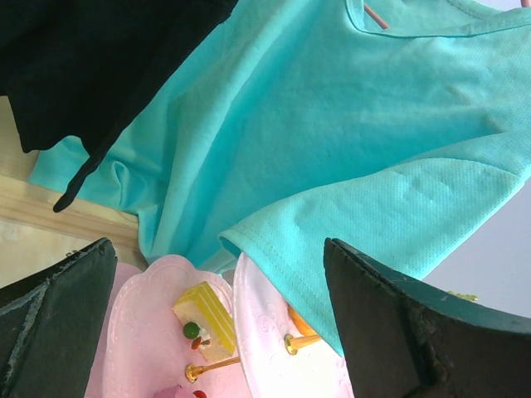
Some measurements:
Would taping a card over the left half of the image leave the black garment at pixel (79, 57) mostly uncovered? no
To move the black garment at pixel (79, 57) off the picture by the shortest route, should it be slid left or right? left
